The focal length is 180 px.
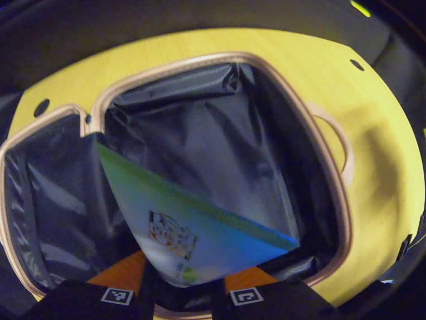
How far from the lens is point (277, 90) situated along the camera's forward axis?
0.19m

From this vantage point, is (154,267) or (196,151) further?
(196,151)

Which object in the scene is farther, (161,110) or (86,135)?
(161,110)

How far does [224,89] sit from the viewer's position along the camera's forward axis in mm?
233

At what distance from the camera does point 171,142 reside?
220 millimetres

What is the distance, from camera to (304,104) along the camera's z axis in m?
0.17

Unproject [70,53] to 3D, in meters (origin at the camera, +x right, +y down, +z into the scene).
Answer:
(-0.275, -0.260, 0.213)

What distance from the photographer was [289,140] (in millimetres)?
198

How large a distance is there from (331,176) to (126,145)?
244mm

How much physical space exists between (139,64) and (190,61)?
155mm

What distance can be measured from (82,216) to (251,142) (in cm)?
22.8

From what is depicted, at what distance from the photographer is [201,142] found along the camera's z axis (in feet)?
0.73

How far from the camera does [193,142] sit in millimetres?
221

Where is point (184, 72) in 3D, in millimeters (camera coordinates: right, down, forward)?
(-31, -125, 197)

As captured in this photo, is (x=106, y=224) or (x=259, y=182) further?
(x=259, y=182)

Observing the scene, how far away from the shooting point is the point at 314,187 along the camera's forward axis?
173 millimetres

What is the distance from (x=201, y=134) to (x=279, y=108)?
105 millimetres
